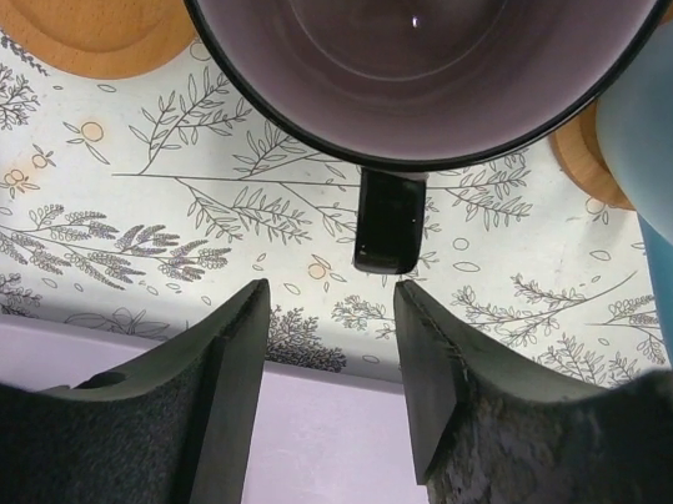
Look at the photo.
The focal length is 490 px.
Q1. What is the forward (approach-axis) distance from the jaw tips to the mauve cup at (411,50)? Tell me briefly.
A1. Around 2.8 in to go.

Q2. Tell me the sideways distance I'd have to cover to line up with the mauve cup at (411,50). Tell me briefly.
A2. Best guess: 1.0 in right.

